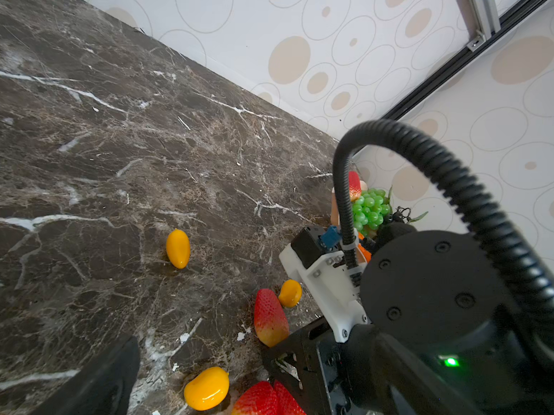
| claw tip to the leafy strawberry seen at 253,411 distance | 0.151 meters |
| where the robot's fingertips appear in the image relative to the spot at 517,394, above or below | above |
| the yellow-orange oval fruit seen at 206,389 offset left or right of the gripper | left 0.039 meters |
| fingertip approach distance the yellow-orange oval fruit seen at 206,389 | 0.055 meters |
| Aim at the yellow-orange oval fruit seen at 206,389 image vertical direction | down |
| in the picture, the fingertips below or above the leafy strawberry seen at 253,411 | above |
